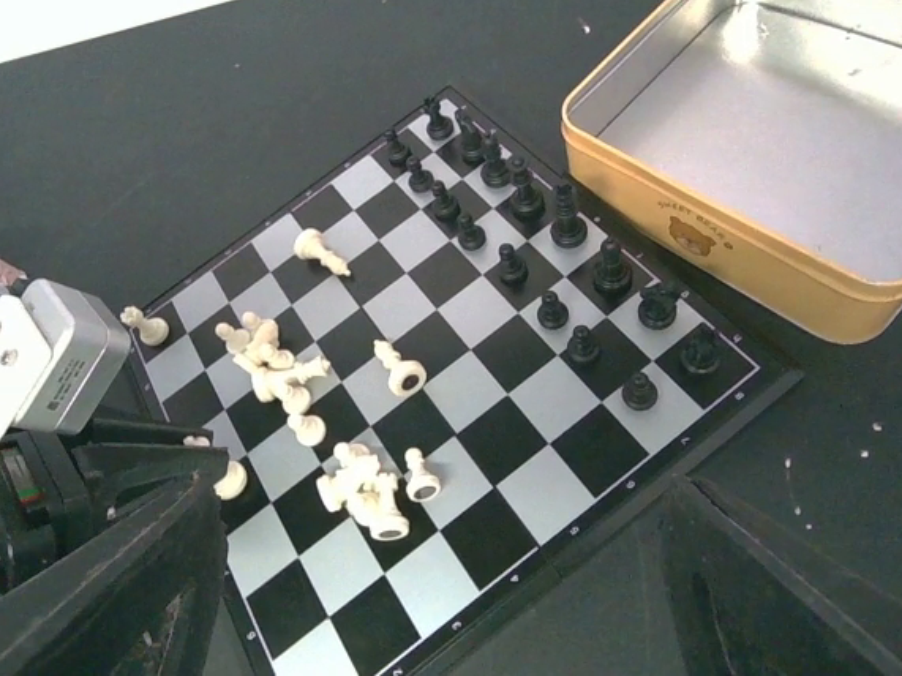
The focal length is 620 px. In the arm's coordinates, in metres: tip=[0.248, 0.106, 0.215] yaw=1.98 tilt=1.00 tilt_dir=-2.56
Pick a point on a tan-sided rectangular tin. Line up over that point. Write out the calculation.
Tan-sided rectangular tin: pixel (754, 127)
Where the gripper would land: (558, 605)
Gap right in the picture: about 0.135 m
Gap up in the picture: about 0.243 m
Picture right, in the arm's axes = (cos(yaw), sin(yaw)) = (cos(1.98), sin(1.98)) = (-0.398, 0.917)
Picture up, in the arm's axes = (-sin(yaw), cos(yaw)) = (-0.917, -0.398)
Move = gap right * picture right + gap up * picture up = 0.135 * (-0.398, 0.917) + 0.243 * (-0.917, -0.398) = (-0.277, 0.027) m
Goal = tip + move = (0.248, 0.106) + (-0.277, 0.027) = (-0.029, 0.133) m
Distance to move = sqrt((-0.277)^2 + 0.027^2) = 0.278 m
Lined up to begin with (within 0.02 m)? 0.278 >= 0.02, so no
